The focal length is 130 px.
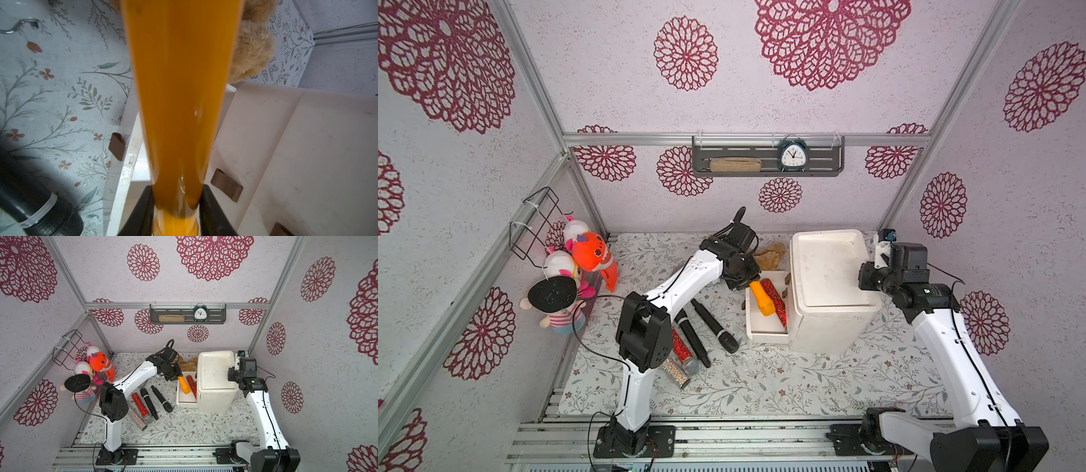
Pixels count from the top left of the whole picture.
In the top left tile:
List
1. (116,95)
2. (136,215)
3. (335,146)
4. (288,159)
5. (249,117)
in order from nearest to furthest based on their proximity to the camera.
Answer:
(136,215) < (335,146) < (288,159) < (249,117) < (116,95)

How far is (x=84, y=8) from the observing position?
0.15 metres

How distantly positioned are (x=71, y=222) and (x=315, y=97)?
31.6 cm

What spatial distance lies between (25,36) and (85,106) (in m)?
0.09

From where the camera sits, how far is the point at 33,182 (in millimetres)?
157

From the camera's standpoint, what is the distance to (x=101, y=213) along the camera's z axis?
0.23 meters

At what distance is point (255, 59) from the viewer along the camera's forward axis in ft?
0.42

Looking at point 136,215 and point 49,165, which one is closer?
point 136,215

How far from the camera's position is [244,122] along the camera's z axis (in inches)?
6.52

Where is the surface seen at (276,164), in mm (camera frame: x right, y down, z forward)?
(92, 42, 125)

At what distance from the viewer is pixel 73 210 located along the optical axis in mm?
190

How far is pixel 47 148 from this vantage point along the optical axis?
171 mm

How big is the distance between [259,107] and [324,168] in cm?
7.3

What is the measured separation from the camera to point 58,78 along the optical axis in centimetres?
15.8

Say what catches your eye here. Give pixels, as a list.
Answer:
- orange mic (177, 102)

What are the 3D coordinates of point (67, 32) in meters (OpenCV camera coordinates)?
(-0.128, -0.091, 0.152)

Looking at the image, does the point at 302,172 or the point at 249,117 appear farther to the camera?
the point at 249,117

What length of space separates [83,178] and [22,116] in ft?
0.35
